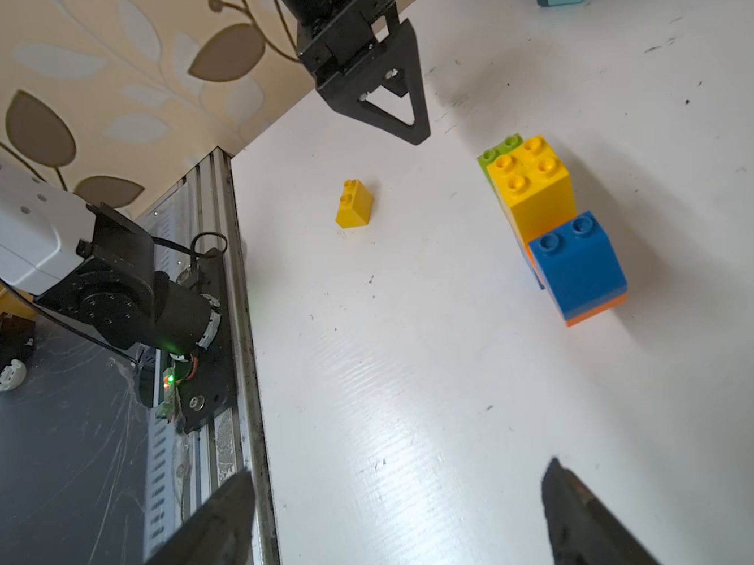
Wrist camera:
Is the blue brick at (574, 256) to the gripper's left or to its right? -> right
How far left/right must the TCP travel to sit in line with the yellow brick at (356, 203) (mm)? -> left 34
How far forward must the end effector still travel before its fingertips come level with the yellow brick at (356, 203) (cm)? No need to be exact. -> 29
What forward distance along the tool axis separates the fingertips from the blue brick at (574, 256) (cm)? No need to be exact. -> 10
